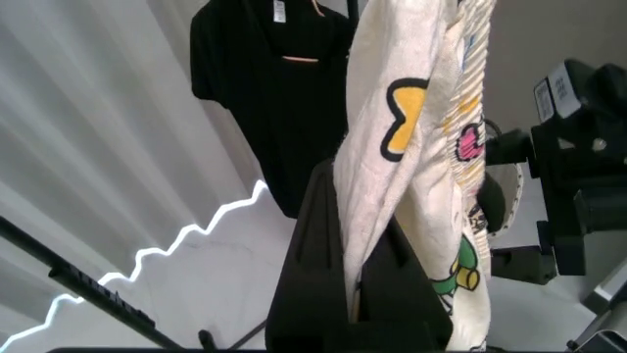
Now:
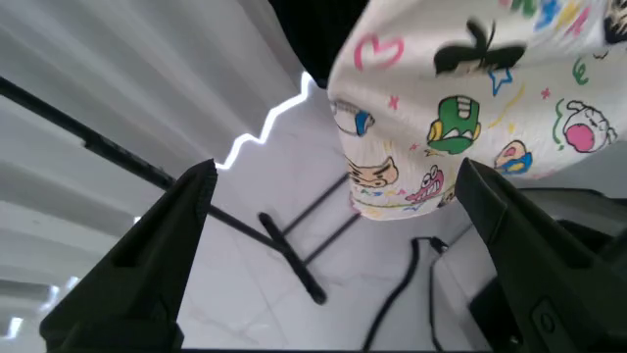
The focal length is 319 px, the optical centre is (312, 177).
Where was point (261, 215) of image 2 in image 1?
[201, 332]
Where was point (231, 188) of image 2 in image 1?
[175, 297]
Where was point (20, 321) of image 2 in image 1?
out of view
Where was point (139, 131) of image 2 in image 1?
[95, 232]
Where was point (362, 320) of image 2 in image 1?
out of view
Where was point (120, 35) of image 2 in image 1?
[106, 149]
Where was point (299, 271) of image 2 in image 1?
out of view
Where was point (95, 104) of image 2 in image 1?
[59, 203]
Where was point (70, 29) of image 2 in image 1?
[60, 140]
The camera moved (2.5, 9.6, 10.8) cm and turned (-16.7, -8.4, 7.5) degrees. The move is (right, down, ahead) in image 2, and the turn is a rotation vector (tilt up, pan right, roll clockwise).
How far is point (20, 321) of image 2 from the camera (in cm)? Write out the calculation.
Match in image 1: out of view, so can't triangulate
Depth by eye ≈ 133.1 cm
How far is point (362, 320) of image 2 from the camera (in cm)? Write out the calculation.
Match in image 1: out of view, so can't triangulate
Depth by eye ≈ 91.7 cm
